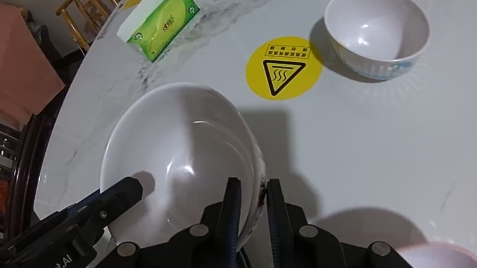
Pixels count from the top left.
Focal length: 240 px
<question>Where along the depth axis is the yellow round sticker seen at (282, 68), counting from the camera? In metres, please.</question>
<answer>It's 0.286 metres away.</answer>
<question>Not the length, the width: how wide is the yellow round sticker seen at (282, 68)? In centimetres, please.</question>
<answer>I'd say 9.5 centimetres.</answer>
